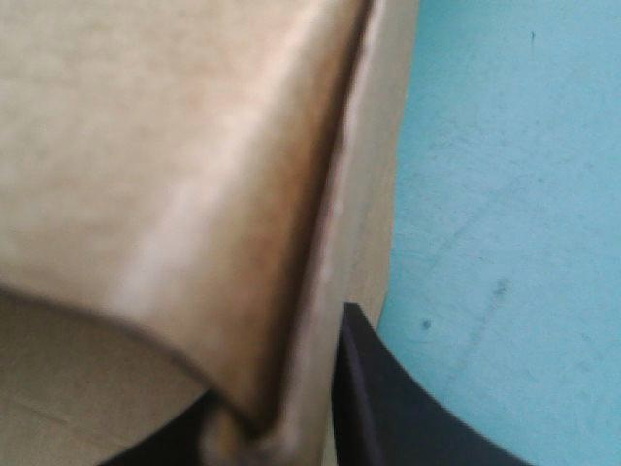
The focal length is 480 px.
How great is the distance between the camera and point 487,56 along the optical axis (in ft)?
0.837

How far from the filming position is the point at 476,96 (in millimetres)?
249

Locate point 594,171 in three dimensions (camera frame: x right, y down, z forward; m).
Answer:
(0.132, -0.018, 0.225)

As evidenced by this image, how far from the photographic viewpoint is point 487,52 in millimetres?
256

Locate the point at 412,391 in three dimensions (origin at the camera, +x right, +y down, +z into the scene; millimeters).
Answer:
(17, 30, 80)

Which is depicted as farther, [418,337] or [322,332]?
[418,337]

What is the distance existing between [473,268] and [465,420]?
6.5 centimetres

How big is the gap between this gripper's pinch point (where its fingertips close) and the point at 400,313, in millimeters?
106

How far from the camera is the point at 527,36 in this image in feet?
0.835

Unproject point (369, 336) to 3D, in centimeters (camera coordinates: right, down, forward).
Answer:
(1.2, 2.6, 9.9)

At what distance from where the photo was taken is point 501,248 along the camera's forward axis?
221 millimetres

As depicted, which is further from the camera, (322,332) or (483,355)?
(483,355)

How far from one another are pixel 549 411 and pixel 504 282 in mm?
54

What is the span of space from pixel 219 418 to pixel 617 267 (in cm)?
20.2

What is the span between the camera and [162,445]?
63 millimetres

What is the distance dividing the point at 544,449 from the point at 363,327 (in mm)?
140

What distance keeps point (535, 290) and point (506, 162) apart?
6.3cm

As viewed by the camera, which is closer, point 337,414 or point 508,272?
point 337,414

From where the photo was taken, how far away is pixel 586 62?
0.243 meters

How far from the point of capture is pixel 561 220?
22.0 cm

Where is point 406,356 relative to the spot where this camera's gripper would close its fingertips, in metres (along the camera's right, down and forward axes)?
(0.042, 0.033, 0.091)

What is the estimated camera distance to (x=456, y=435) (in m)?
0.067

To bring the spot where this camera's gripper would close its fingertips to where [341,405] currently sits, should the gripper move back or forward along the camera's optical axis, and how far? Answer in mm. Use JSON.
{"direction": "back", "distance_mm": 27}

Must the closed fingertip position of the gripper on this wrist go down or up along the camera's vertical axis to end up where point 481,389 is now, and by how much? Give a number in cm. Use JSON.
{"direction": "down", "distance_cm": 4.3}

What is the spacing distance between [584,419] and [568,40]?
182 mm
